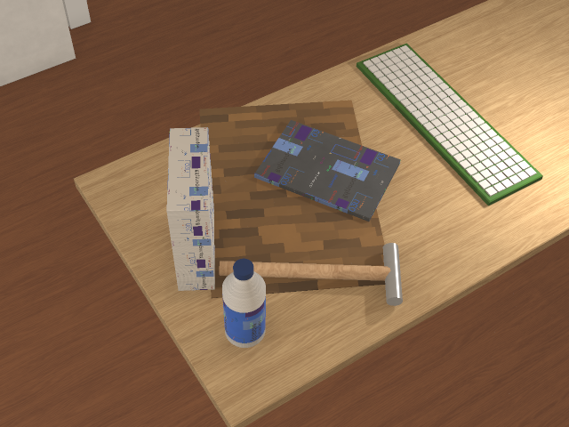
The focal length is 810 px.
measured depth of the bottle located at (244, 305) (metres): 1.19
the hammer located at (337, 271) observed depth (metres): 1.35
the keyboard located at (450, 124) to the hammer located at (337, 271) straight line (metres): 0.43
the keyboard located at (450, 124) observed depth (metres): 1.59
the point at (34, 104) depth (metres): 2.63
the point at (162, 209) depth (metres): 1.46
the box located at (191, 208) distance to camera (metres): 1.18
